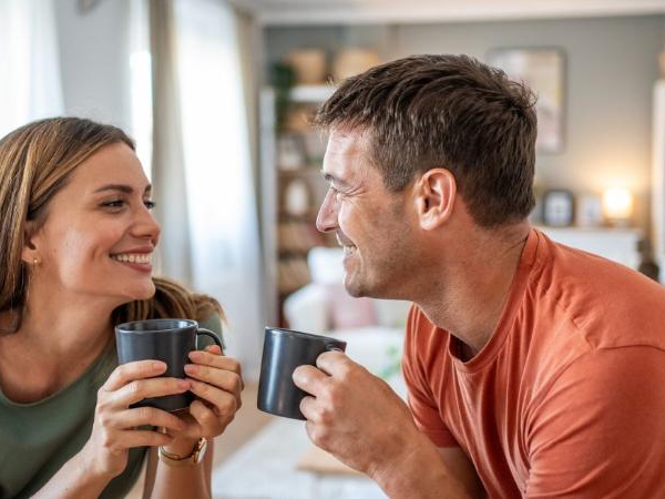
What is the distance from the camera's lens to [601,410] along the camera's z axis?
99cm

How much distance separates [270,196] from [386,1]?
1702 mm

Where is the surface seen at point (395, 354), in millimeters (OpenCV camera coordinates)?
(294, 491, 4092)

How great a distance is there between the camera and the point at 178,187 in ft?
16.8

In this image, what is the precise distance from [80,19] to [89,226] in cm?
299

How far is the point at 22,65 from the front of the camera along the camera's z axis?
11.4 feet

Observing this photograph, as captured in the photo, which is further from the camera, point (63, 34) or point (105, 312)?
point (63, 34)

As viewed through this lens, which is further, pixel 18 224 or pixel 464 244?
pixel 18 224

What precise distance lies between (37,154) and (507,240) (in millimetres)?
840

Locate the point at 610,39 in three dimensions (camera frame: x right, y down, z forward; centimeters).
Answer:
(215, -163, 676)

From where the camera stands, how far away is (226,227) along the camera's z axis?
19.8ft

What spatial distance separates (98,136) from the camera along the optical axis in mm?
1605

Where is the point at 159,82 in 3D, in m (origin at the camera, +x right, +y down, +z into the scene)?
(-0.97, -0.93, 4.88)

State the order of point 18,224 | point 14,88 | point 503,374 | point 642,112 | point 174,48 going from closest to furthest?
point 503,374, point 18,224, point 14,88, point 174,48, point 642,112

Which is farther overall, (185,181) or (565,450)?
(185,181)

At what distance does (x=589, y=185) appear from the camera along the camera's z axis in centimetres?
689

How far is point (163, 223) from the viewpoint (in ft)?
16.3

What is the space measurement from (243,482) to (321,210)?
2.78m

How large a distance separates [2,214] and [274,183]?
5.25 metres

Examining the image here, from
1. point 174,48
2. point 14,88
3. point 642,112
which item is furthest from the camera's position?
point 642,112

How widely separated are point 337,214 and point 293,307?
13.1ft

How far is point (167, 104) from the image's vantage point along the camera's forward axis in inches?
196

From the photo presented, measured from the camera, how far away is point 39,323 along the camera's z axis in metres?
1.64
